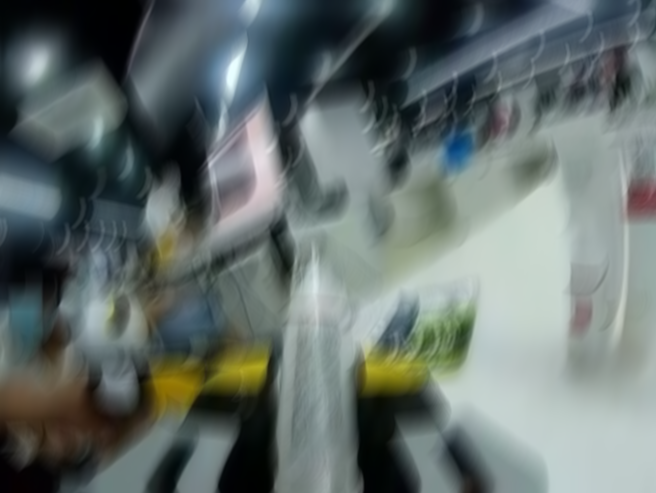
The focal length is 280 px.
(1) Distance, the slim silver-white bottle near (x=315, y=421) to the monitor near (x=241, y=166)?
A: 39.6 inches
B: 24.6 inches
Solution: B
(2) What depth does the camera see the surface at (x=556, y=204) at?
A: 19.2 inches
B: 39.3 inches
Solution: A
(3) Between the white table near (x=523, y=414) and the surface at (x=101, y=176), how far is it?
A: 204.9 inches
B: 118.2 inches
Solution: A
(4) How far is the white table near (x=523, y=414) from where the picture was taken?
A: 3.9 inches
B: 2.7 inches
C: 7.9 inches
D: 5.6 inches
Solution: D
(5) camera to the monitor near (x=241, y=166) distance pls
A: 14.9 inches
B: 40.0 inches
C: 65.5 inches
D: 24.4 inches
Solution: D
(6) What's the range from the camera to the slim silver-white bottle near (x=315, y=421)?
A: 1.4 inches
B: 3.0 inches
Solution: B
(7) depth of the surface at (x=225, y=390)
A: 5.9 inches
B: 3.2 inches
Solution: B
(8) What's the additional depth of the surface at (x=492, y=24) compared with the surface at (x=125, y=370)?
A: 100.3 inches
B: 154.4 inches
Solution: A
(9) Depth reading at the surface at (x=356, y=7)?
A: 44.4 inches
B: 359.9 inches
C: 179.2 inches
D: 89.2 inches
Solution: D
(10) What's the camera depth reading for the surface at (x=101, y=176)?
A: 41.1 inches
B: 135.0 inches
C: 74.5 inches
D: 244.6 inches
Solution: B
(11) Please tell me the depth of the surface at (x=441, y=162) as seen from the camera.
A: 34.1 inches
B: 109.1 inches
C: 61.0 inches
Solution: B
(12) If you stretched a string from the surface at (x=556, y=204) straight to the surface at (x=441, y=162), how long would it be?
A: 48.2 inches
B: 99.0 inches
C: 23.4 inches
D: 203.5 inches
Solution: B
